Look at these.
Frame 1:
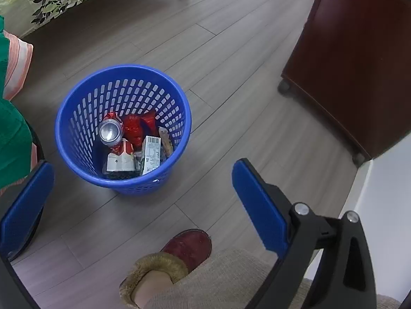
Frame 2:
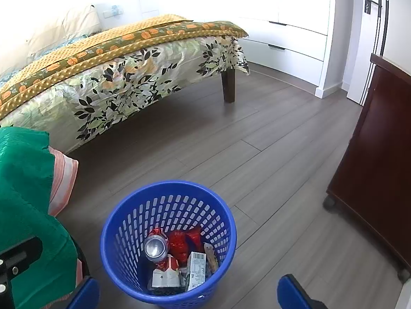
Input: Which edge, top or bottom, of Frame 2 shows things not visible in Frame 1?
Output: top
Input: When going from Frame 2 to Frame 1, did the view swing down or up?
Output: down
